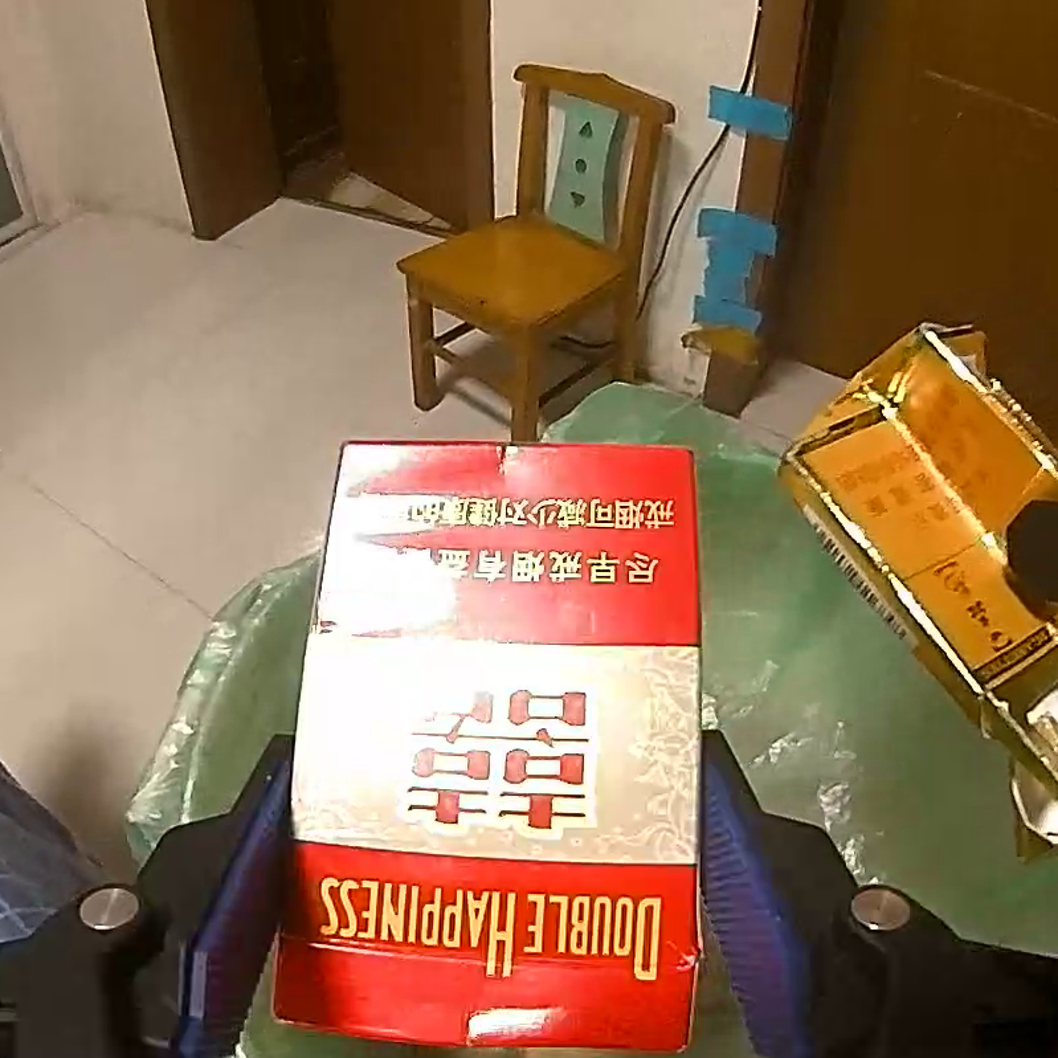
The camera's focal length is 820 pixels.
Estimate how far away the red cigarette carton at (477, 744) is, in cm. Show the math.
Real span: about 5.3 cm
Edges: (297, 740), (698, 749)
Span in the image = sqrt((698 - 297)^2 + (749 - 740)^2) = 401 px
Depth = focal length * real span / span in the image = 820 * 5.3 / 401 = 10.8 cm
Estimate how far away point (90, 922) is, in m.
0.07
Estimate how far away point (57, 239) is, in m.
1.94
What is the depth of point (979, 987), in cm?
6.2
